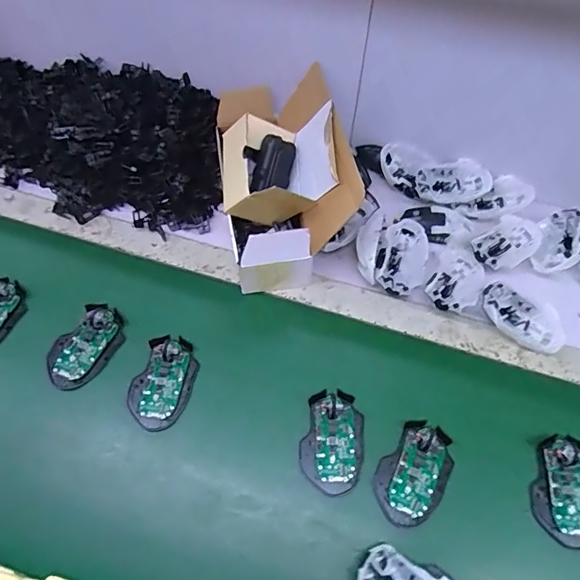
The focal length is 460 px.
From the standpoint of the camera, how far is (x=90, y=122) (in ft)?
2.264

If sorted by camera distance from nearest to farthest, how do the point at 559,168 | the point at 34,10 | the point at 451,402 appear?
the point at 451,402 → the point at 34,10 → the point at 559,168

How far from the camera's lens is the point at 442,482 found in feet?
1.701

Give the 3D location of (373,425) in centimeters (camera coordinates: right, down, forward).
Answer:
(10.0, 16.3, 54.8)

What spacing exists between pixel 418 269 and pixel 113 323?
425 mm

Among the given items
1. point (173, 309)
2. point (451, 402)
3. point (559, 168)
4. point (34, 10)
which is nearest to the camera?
point (451, 402)

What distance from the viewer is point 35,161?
720mm

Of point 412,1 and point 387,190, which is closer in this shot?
point 412,1

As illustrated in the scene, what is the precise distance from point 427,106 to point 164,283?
516 mm

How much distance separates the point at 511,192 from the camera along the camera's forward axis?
27.12 inches

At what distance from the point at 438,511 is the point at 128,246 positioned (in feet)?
1.746

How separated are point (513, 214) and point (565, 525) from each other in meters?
0.413

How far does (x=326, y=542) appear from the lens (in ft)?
1.609

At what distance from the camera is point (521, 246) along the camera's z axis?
667 mm

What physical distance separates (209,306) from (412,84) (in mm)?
478

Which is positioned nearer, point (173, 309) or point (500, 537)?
point (500, 537)

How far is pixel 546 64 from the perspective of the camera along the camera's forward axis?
2.278 feet

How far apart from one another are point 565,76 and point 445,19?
220 mm

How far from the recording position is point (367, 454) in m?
0.531

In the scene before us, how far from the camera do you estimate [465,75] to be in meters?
0.719

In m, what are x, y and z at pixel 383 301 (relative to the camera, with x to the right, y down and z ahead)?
(0.131, 0.017, 0.638)

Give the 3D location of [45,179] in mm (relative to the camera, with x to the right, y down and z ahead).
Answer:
(-389, -175, 724)
